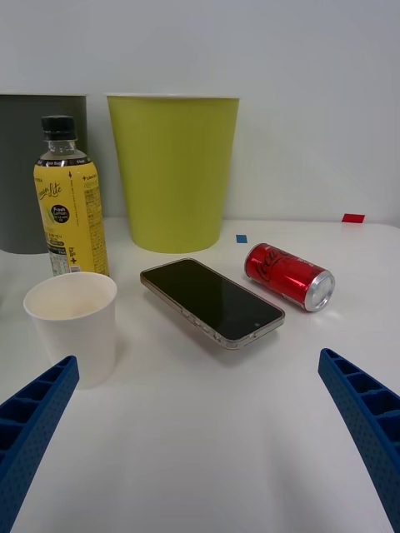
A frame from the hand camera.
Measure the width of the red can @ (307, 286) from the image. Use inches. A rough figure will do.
about 2 inches
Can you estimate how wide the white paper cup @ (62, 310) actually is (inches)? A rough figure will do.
about 2 inches
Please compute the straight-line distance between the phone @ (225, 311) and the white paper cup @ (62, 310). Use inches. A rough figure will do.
about 6 inches
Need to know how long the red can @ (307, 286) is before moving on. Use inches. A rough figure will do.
about 5 inches
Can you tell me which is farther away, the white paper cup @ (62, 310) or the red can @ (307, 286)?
the red can
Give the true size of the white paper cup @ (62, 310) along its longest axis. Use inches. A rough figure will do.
about 4 inches
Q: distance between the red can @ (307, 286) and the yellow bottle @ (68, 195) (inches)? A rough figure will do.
about 11 inches
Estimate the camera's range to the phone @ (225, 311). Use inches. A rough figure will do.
about 13 inches
